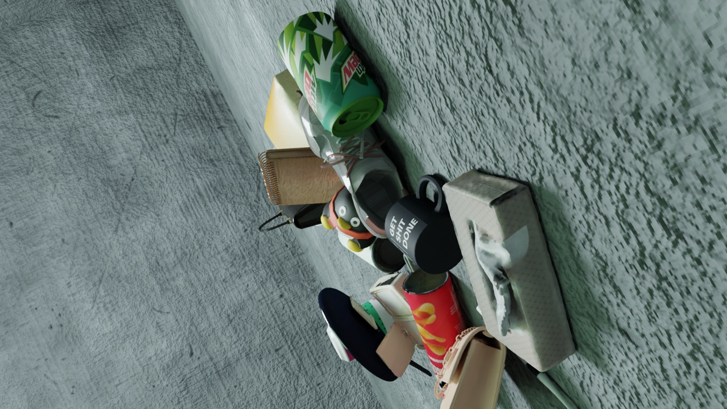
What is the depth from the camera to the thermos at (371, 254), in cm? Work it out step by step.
Opposite edges: (338, 231), (399, 270)
Physical size parallel to the image plane: about 13.2 cm
Apparent size = sqrt((399 - 338)^2 + (270 - 231)^2) = 72 px
Focal length: about 520 px
Distance from the camera = focal length * physical size / apparent size = 520 * 13.2 / 72 = 95.3 cm
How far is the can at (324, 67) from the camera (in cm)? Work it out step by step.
Opposite edges: (293, 19), (365, 129)
Physical size parallel to the image plane: about 16.4 cm
Apparent size = sqrt((365 - 293)^2 + (129 - 19)^2) = 131 px
Distance from the camera = focal length * physical size / apparent size = 520 * 16.4 / 131 = 65.1 cm
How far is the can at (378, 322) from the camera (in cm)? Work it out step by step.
Opposite edges: (333, 348), (383, 306)
Physical size parallel to the image plane: about 13.4 cm
Apparent size = sqrt((383 - 333)^2 + (348 - 306)^2) = 65 px
Distance from the camera = focal length * physical size / apparent size = 520 * 13.4 / 65 = 107.2 cm
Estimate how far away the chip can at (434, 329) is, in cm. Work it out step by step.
Opposite edges: (408, 275), (441, 376)
Physical size parallel to the image plane: about 15.5 cm
Apparent size = sqrt((441 - 408)^2 + (376 - 275)^2) = 106 px
Distance from the camera = focal length * physical size / apparent size = 520 * 15.5 / 106 = 76.0 cm
